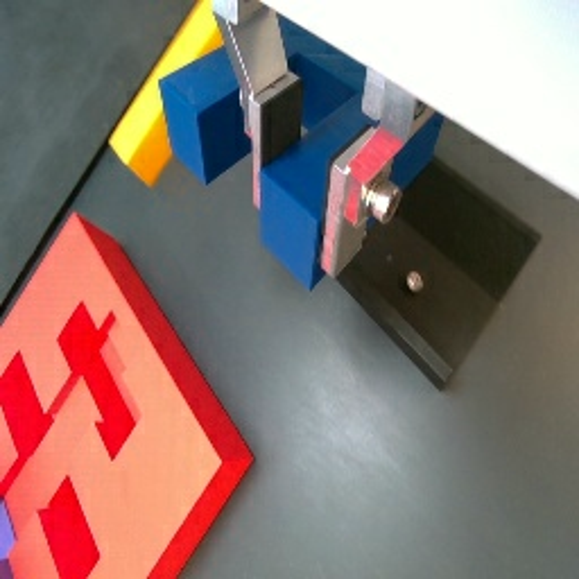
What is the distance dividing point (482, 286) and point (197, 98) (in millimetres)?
197

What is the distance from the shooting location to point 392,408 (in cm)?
24.6

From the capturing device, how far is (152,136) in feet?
1.138

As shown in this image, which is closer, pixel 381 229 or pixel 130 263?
pixel 381 229

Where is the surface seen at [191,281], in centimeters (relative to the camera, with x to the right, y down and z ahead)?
(-8.5, -0.7, 32.8)

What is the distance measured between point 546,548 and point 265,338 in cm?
20.4

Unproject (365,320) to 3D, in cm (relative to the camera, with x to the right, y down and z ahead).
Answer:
(6.2, 1.6, 26.5)

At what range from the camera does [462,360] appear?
0.236 metres

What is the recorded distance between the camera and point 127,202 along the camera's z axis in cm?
38.0

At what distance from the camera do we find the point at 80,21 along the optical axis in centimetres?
37.3

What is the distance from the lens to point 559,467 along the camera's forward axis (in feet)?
0.680

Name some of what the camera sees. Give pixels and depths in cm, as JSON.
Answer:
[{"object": "fixture", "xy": [451, 283], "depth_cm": 24.3}]

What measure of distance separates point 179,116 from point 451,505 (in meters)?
0.235

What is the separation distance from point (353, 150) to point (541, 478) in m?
0.198

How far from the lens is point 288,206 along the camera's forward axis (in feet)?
0.470

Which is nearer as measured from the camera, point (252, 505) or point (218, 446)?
point (218, 446)

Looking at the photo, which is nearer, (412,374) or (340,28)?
(340,28)

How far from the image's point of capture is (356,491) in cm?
24.3
